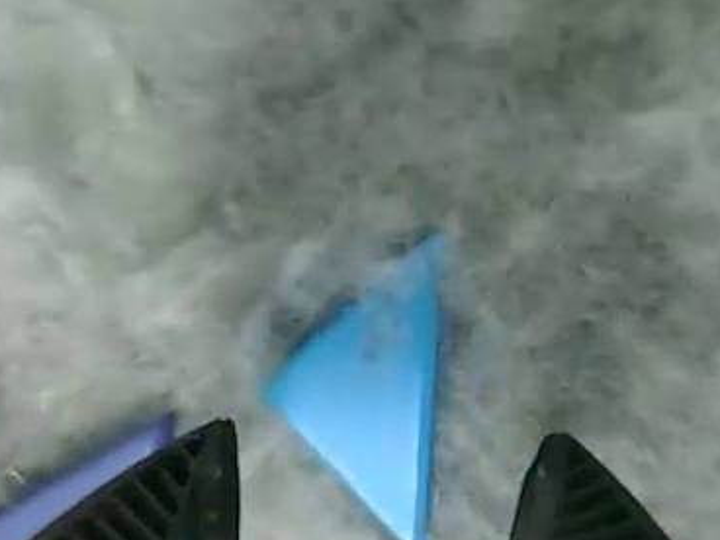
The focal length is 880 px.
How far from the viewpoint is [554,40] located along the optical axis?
0.12m

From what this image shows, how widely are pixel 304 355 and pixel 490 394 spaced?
28 millimetres

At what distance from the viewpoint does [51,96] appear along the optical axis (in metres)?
0.13

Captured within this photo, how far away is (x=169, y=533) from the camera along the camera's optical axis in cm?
10.3

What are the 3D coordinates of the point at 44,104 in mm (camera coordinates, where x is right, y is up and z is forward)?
(-47, 24, 130)

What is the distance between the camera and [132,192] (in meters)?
0.13

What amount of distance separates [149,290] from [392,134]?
44 millimetres

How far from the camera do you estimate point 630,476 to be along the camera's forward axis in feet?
0.42

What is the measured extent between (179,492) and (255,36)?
6.3 cm

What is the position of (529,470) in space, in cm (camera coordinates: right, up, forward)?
(2.4, -2.8, 12.5)

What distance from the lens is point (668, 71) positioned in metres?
0.12

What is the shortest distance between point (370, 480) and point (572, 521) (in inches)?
1.27

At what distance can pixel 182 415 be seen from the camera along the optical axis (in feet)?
0.45

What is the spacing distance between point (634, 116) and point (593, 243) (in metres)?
0.02

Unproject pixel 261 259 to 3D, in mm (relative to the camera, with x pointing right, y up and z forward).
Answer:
(-15, 2, 130)

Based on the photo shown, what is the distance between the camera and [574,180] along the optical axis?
0.12m

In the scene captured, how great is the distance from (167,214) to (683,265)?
0.239 feet

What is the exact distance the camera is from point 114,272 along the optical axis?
13.4 cm
